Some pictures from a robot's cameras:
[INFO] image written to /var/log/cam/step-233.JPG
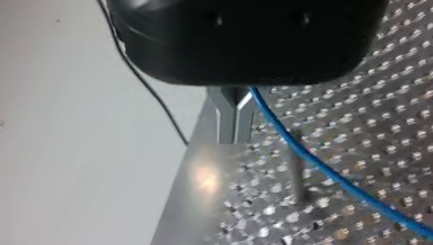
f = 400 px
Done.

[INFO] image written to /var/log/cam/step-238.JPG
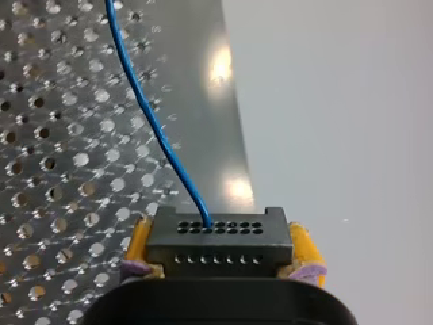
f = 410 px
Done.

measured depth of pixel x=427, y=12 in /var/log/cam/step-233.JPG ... 0.385 metres
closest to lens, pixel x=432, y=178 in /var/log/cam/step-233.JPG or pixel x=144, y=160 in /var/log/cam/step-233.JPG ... pixel x=432, y=178 in /var/log/cam/step-233.JPG
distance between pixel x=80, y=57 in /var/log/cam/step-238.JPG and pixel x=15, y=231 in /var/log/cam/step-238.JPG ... 0.118 metres
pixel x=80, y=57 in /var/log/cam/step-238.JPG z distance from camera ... 0.268 metres
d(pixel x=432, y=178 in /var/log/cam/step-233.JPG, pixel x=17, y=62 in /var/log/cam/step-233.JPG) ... 1.359 metres
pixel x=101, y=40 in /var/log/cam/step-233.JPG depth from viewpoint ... 1.294 metres
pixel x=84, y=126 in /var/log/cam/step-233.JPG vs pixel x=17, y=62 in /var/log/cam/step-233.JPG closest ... pixel x=84, y=126 in /var/log/cam/step-233.JPG
